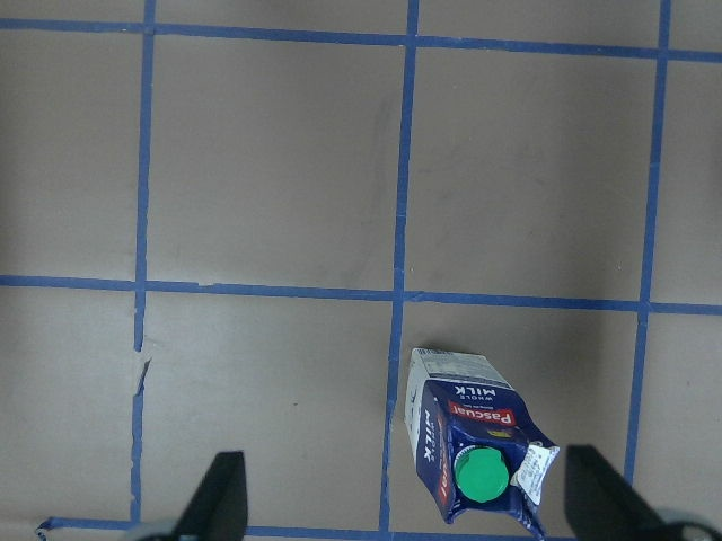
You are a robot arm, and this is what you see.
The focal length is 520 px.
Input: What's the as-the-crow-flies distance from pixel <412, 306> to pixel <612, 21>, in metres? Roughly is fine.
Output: 0.33 metres
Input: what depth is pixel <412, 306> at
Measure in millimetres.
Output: 503 millimetres
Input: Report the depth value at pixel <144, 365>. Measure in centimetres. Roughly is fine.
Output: 50 centimetres
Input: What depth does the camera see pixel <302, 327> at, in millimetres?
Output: 502 millimetres
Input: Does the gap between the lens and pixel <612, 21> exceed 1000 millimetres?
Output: no
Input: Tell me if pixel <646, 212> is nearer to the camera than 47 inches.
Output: yes
